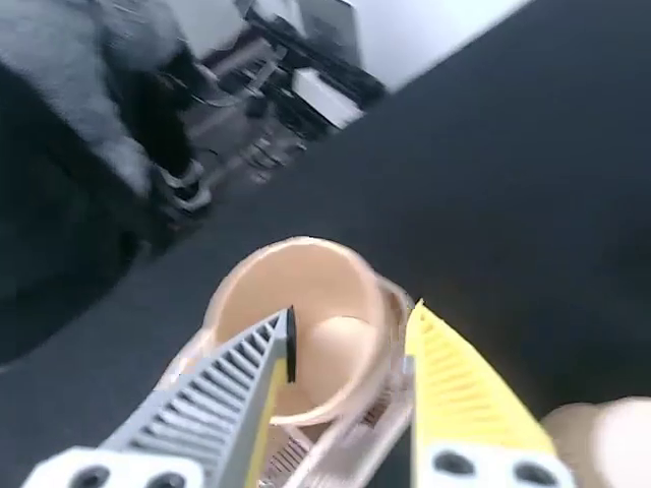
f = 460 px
### For the spot at (x=440, y=218) and the spot at (x=367, y=95), whose distance to the camera is larger? Use a full sentence.
For the spot at (x=440, y=218) versus the spot at (x=367, y=95), the deeper object is the spot at (x=367, y=95).

### Measured from the camera, is the spot at (x=550, y=233) farther than the spot at (x=592, y=59)?
No

### The spot at (x=445, y=105) is how far from the camera? Measure in m. Use a full sentence.
Relative to the camera, the spot at (x=445, y=105) sits at a depth of 0.452 m.

### Tell me how far it is between the spot at (x=109, y=408) and the spot at (x=440, y=218). Measure in m. Use a full sentence.
The estimated distance from the spot at (x=440, y=218) to the spot at (x=109, y=408) is 0.318 m.

### distance camera the spot at (x=572, y=218)
Measure in m. Tell me briefly.
The spot at (x=572, y=218) is at a depth of 0.368 m.

### What's the depth of the spot at (x=109, y=408) in this frame? Measure in m. Use a full sentence.
Relative to the camera, the spot at (x=109, y=408) sits at a depth of 0.381 m.

